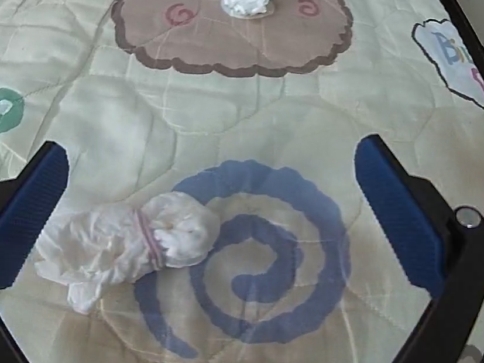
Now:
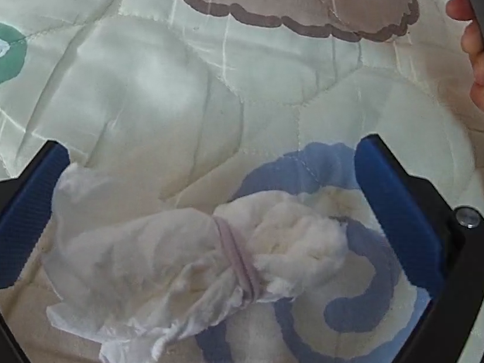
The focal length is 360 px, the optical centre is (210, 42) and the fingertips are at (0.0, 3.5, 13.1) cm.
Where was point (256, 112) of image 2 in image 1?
[186, 140]
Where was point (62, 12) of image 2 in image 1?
[47, 76]
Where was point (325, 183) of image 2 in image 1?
[237, 190]
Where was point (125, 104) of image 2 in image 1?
[92, 140]
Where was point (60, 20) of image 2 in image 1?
[46, 82]
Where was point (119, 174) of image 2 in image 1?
[88, 186]
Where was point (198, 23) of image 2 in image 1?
[146, 76]
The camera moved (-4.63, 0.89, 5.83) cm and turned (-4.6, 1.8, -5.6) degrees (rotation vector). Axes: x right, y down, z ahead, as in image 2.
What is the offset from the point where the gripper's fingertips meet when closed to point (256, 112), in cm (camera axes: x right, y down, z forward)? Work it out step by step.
In image 1: (186, 140)
Lens distortion: small
Corrected for the turn = (186, 140) rotated by (4.6, -1.8, 5.6) degrees = (167, 107)
Parallax in x = 167 − 256 = -89 px
Pixels from centre = 167 − 210 = -43 px
Depth = (focal length × move right − pixels from centre × move ahead) / parallax = (360 × (-4.63) − (-43) × 5.83) / (-89) = (-1666.8 − (-250.69)) / (-89) = -1416.11 / (-89) = 15.9 cm
Right of the camera = (x − centre x) × depth / focal length = (256 − 210) × 15.9 / 360 = 2.0 cm
Down from the camera = (y − centre y) × depth / focal length = (112 − 42) × 15.9 / 360 = 3.1 cm
From the fingertips = (right, down, depth) − fingertips = (2.0, 3.1, 15.9) − (0.0, 3.5, 13.1) = (2.0, -0.4, 2.8) cm
Would closing now pinch that exact spot? no
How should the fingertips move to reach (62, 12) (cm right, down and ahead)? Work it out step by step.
In image 1: (47, 76)
Lens distortion: too large to triangulate
Depth ≈ 16.9 cm
Right of the camera ≈ -7.4 cm
Down from the camera ≈ -1.5 cm
From the fingertips = (right, down, depth) − fingertips = (-7.4, -1.5, 16.9) − (0.0, 3.5, 13.1) = (-7.4, -5.0, 3.8) cm
Would closing now pinch that exact spot? no
